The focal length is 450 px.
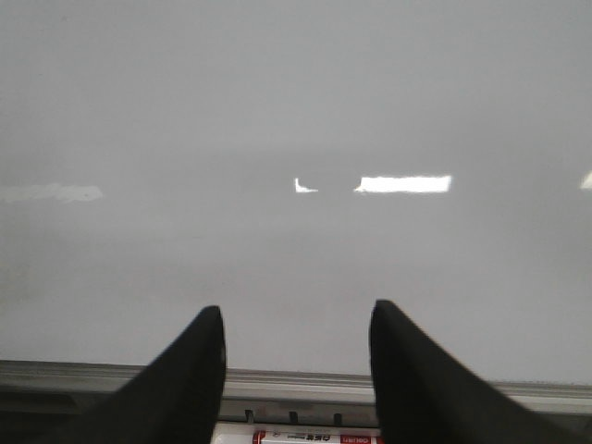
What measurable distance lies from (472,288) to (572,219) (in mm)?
71

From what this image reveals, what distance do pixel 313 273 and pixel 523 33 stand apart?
0.188 meters

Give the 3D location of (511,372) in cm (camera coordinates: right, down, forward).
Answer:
(13.5, 10.1, 29.0)

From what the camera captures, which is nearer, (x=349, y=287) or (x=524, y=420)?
(x=524, y=420)

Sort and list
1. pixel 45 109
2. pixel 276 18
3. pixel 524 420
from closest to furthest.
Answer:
1. pixel 524 420
2. pixel 276 18
3. pixel 45 109

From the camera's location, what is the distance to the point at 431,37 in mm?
267

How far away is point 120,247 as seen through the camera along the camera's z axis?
0.996ft

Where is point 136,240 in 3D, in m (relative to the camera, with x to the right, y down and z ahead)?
(-0.108, 0.019, 0.302)

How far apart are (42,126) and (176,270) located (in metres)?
0.128

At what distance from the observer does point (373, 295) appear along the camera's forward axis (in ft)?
0.956

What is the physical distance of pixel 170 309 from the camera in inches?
12.03

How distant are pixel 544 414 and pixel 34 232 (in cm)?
35.0

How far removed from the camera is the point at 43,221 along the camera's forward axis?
1.007 ft

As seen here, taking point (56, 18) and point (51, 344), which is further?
point (51, 344)

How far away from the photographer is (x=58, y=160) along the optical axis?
30.0 centimetres

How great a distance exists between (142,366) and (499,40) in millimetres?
307

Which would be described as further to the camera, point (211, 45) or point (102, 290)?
point (102, 290)

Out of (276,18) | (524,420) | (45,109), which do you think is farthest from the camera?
(45,109)

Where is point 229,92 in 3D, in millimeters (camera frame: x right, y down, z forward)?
(-44, -75, 283)

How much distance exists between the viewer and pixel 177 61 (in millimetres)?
284

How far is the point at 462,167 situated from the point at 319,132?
3.51 inches

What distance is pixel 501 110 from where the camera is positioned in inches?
10.60

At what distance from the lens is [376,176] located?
0.281 meters
